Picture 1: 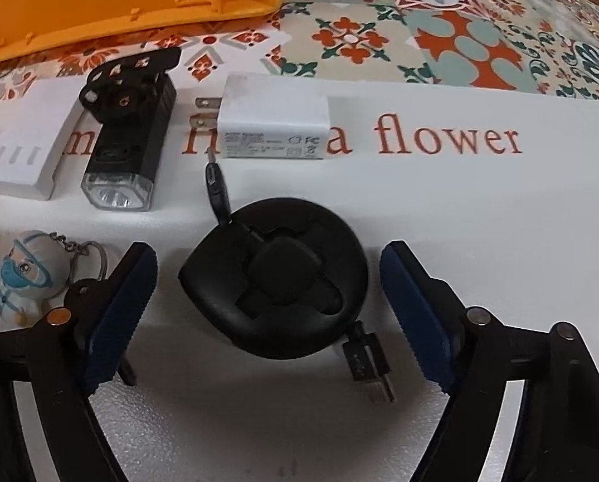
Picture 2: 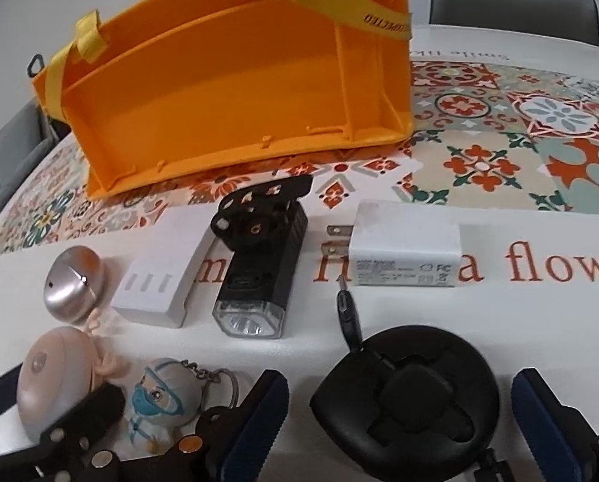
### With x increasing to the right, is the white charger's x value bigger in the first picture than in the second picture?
No.

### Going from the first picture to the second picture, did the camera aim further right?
No.

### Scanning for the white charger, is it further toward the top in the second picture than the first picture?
No.

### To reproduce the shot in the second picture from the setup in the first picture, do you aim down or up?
Up.

